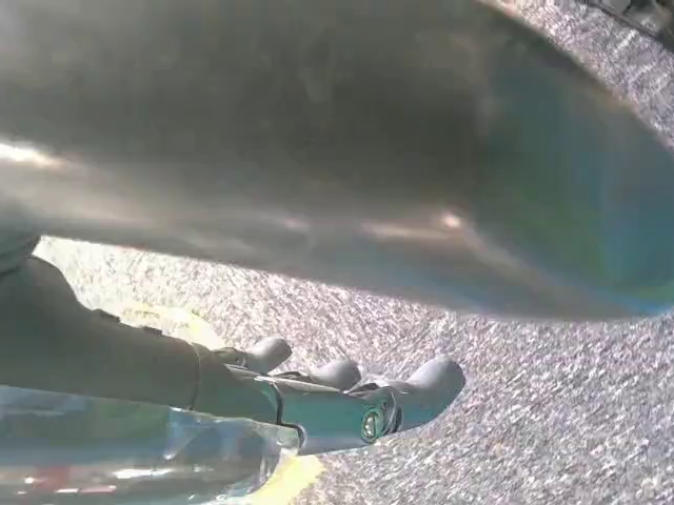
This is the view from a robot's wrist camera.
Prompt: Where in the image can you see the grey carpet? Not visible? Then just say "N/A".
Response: column 582, row 399

